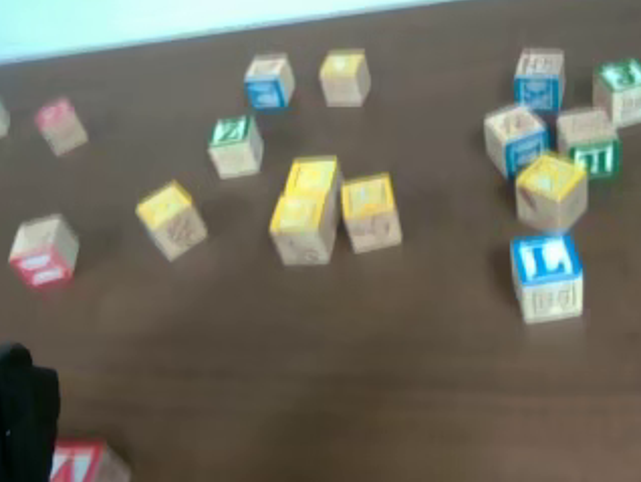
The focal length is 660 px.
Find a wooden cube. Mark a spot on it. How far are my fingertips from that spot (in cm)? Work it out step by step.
Where the fingertips would meet: pixel (357, 385), depth ~ 9.5 cm
Wooden cube: pixel (371, 218), depth ~ 39.3 cm
Forward = object depth - fingertip depth = 39.3 - 9.5 = 29.8 cm
Right of the fingertips ~ 0.8 cm
Down from the fingertips ~ 0.9 cm
Distance = sqrt(forward**2 + right**2 + down**2) = sqrt(29.8**2 + 0.8**2 + 0.9**2) = 29.8 cm
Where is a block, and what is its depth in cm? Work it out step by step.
Position in the image: (547, 259)
Edge pixels: (543, 236), (552, 320)
Span in pixels = sqrt((552 - 543)**2 + (320 - 236)**2) = 84 px
True span ~ 4.4 cm
Depth = focal length * true span / span in pixels = 660 * 4.4 / 84 = 34.6 cm
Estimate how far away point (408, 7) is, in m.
0.643
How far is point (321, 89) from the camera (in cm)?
56.0
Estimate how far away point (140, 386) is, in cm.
36.2
